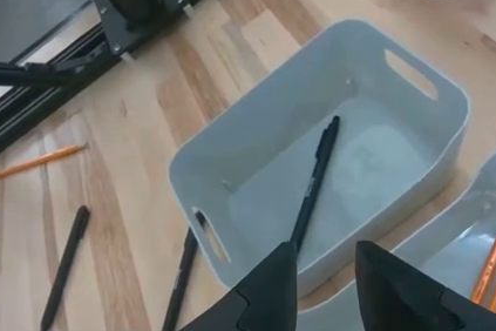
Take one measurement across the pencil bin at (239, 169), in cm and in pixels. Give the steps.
Real span ~ 19.6 cm
Opposite edges: (206, 254), (433, 68)
Apparent span = sqrt((433 - 206)**2 + (254 - 68)**2) = 293 px
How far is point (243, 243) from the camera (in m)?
0.332
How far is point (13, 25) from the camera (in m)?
2.722
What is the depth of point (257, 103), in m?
0.310
